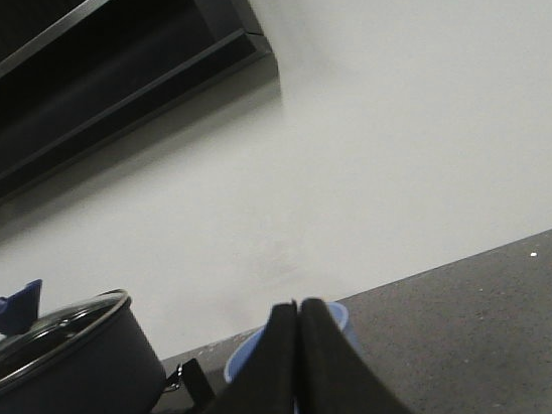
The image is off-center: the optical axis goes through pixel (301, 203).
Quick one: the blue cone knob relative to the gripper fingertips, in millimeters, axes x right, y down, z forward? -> (-236, 59, 288)
